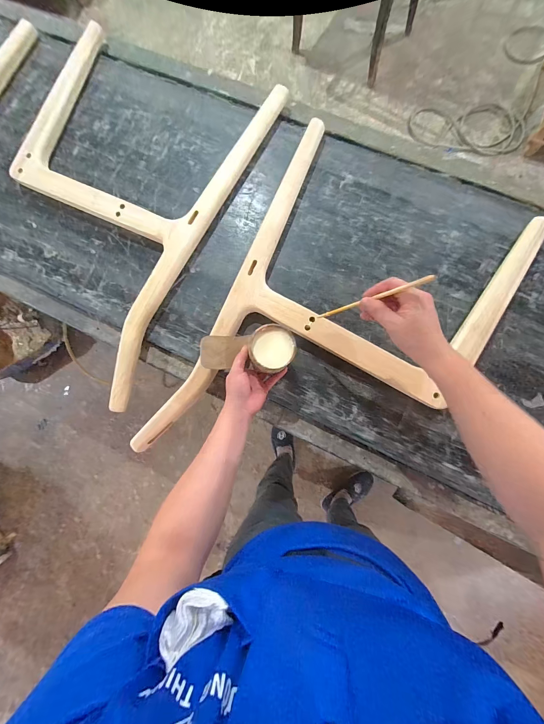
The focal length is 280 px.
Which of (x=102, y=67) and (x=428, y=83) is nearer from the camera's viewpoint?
(x=102, y=67)

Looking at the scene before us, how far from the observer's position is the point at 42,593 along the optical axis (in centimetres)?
118.1

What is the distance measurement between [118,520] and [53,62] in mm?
1542

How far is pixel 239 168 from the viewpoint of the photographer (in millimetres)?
622

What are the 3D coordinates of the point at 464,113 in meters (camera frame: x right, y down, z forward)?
(0.890, -1.154, 1.312)

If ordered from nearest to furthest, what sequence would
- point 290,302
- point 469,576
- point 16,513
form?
point 290,302 < point 469,576 < point 16,513

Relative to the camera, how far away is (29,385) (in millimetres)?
1323

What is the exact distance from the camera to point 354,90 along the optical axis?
1366mm

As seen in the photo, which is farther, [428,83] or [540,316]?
[428,83]

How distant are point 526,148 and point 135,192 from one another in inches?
63.94

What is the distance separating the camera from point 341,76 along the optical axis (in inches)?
57.51

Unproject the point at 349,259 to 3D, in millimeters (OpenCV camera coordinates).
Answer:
(161, -214, 594)

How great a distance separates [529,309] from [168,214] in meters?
0.778

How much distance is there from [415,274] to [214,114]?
1.911 ft

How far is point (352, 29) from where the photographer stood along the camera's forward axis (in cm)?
135.6

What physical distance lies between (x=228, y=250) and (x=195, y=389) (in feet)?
1.017

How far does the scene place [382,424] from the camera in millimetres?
561

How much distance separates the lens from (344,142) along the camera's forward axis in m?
0.622

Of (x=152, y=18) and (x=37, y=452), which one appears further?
(x=152, y=18)

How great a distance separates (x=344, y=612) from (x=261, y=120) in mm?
821

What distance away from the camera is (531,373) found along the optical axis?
1.829ft

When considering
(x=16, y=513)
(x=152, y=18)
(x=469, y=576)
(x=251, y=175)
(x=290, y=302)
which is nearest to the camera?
(x=290, y=302)

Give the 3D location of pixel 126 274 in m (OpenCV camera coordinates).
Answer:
(-0.323, -0.195, 0.624)
